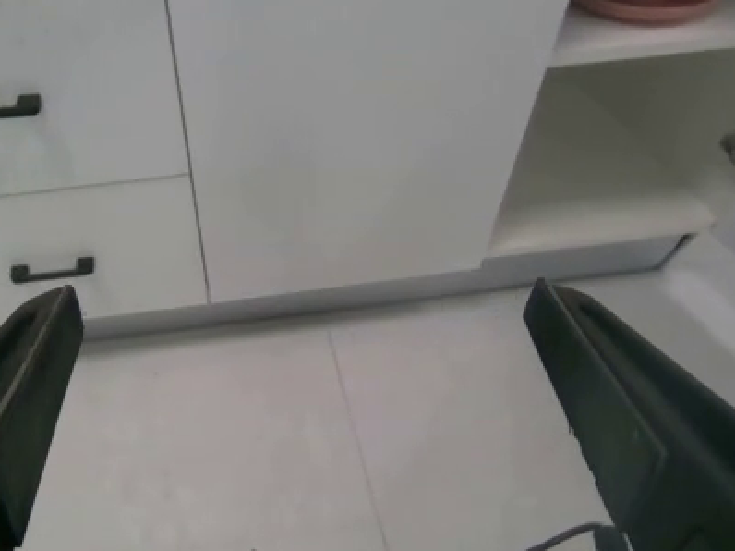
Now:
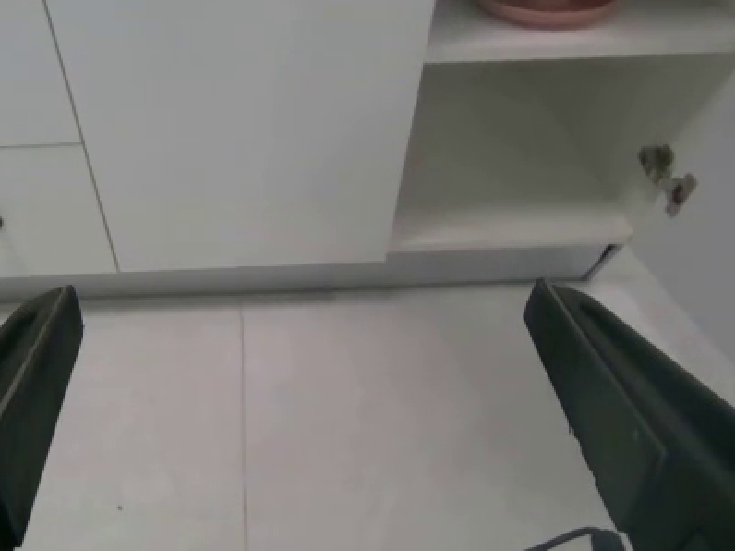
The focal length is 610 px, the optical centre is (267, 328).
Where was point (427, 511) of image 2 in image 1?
[565, 520]
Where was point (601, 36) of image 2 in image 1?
[709, 28]
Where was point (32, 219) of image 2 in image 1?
[126, 256]
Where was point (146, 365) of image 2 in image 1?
[244, 396]
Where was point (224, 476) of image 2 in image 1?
[352, 505]
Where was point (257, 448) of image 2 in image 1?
[379, 472]
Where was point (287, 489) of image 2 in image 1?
[419, 512]
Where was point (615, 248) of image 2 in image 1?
[691, 237]
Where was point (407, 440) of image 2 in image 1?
[527, 449]
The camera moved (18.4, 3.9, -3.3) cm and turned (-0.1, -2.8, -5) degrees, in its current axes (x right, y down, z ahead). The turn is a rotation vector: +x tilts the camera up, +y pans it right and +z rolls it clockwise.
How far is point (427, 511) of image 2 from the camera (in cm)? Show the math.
Match in image 1: (565, 520)
Lens distortion: small
With the camera's turn undone = (565, 520) rotated by (0.1, 2.8, 5) degrees = (584, 551)
Shift in x = 584 - 427 = 157 px
Pixels from centre = 584 - 267 = 317 px
Depth = (focal length * move right - pixels from centre * move ahead) / shift = (610 * 18.4 - 317 * (-3.3)) / 157 = (11224 - (-1046.1)) / 157 = 12270.1 / 157 = 78.2 cm
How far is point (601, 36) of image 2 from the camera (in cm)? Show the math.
Match in image 1: (709, 28)
Lens distortion: small
With the camera's turn undone = (709, 28) rotated by (0.1, 2.8, 5) degrees = (783, 58)
Shift in x = 783 - 601 = 182 px
Pixels from centre = 783 - 267 = 516 px
Depth = (focal length * move right - pixels from centre * move ahead) / shift = (610 * 18.4 - 516 * (-3.3)) / 182 = (11224 - (-1702.8)) / 182 = 12926.8 / 182 = 71.0 cm
